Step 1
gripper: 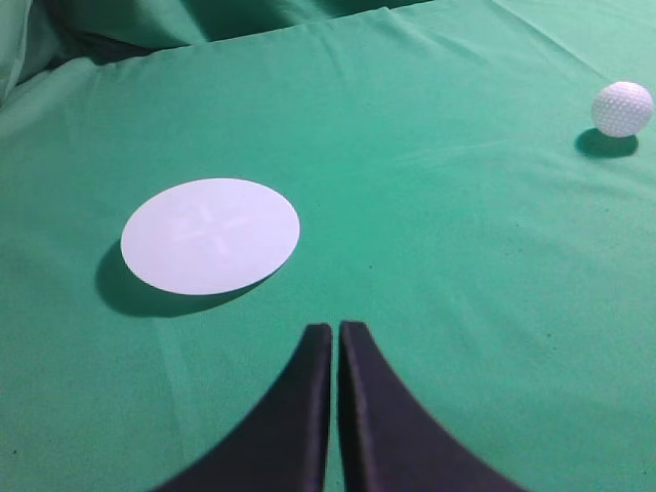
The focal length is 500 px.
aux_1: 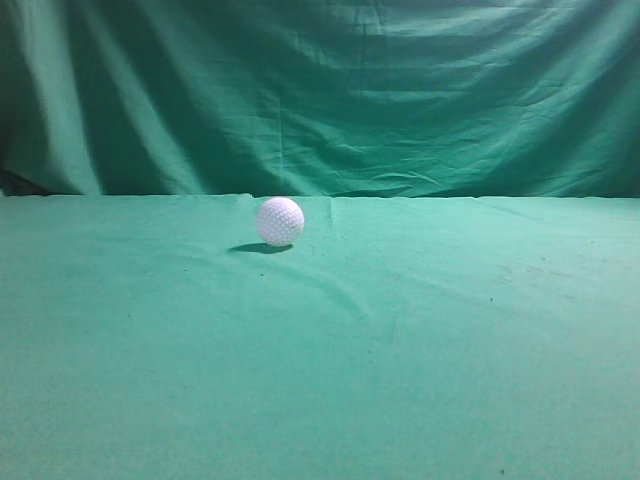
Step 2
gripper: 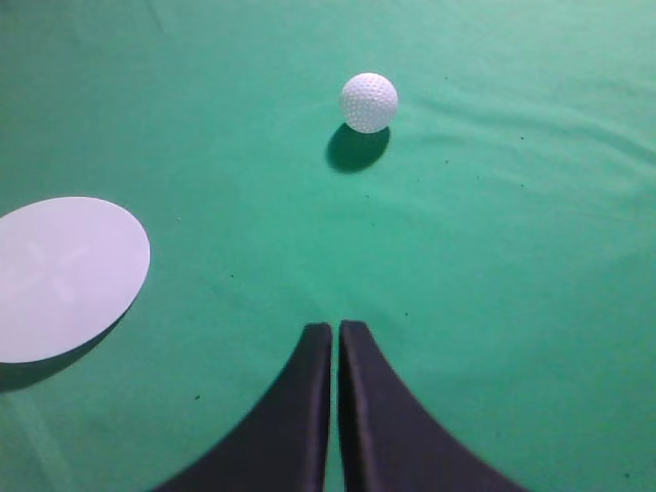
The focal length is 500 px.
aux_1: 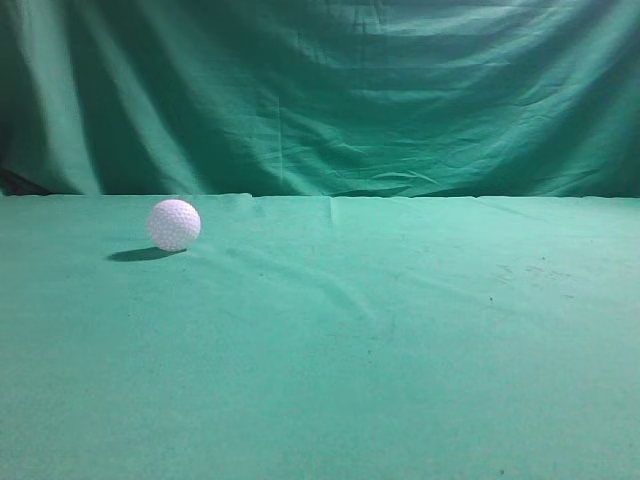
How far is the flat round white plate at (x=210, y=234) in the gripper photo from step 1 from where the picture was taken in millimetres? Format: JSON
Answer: {"value_mm": 343}
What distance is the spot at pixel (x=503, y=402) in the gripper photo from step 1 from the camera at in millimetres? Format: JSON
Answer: {"value_mm": 235}
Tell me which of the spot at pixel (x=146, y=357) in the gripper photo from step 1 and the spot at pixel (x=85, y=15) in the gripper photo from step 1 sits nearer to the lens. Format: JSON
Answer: {"value": "spot at pixel (x=146, y=357) in the gripper photo from step 1"}
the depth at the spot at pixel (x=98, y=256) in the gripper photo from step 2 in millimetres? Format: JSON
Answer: {"value_mm": 316}
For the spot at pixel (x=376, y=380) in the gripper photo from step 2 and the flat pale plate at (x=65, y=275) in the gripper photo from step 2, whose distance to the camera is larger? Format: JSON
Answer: {"value": "flat pale plate at (x=65, y=275) in the gripper photo from step 2"}
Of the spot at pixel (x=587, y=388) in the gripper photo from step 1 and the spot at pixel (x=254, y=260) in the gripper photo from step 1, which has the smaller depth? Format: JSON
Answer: {"value": "spot at pixel (x=587, y=388) in the gripper photo from step 1"}
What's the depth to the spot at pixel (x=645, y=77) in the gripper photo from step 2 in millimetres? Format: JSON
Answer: {"value_mm": 355}
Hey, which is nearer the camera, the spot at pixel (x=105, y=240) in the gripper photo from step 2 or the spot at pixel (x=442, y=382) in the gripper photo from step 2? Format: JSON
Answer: {"value": "spot at pixel (x=442, y=382) in the gripper photo from step 2"}
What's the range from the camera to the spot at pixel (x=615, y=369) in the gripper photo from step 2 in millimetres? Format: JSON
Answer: {"value_mm": 243}
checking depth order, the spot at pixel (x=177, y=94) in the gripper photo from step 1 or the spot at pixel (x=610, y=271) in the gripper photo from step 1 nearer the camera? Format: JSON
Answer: {"value": "spot at pixel (x=610, y=271) in the gripper photo from step 1"}
